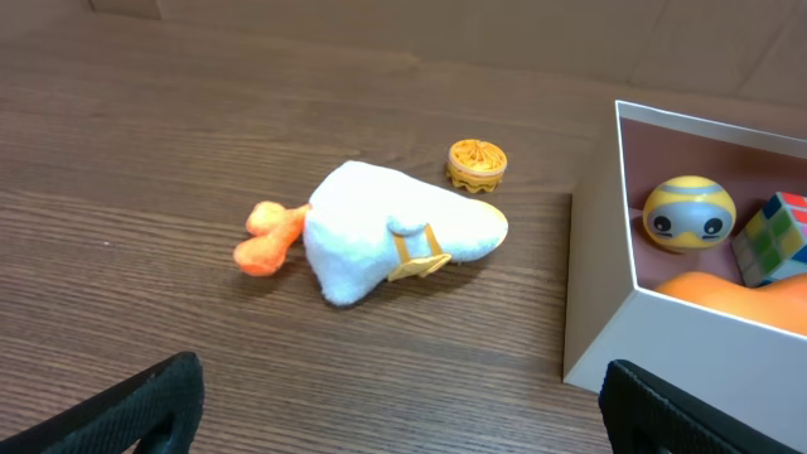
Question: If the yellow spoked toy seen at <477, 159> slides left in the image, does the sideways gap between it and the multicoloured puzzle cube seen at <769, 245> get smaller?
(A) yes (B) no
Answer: (B) no

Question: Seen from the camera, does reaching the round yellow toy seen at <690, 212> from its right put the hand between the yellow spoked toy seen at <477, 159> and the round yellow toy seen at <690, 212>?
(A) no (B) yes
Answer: (A) no

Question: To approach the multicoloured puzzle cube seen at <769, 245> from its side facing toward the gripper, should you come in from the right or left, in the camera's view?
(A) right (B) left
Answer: (B) left

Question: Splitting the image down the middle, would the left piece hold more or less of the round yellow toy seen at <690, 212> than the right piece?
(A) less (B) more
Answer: (A) less

